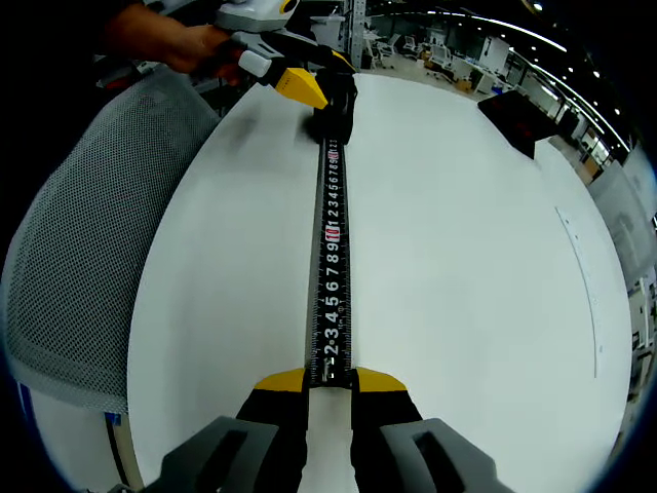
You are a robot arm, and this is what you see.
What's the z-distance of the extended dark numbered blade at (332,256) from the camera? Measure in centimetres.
15
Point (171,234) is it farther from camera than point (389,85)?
Nope.
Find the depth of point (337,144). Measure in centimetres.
21
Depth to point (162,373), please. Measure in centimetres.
11
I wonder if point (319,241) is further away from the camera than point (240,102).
Nope.
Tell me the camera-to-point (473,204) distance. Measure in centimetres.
19
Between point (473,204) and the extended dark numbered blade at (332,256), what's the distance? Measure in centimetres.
16
